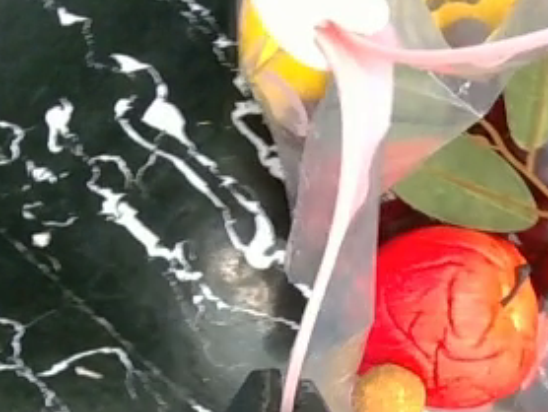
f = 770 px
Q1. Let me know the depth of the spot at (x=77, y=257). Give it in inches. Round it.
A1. Approx. 14 inches.

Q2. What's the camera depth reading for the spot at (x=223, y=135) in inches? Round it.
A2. Approx. 15 inches.

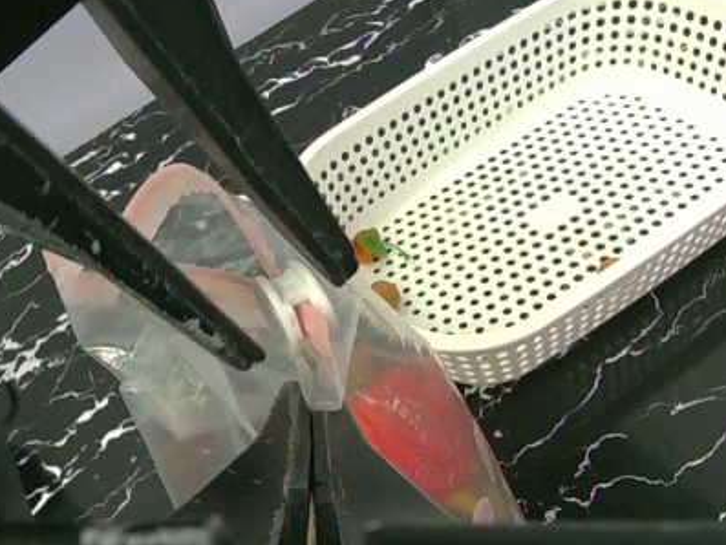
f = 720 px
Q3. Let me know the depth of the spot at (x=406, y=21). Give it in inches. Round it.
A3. Approx. 30 inches.

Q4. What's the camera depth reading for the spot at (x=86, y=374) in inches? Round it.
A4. Approx. 22 inches.

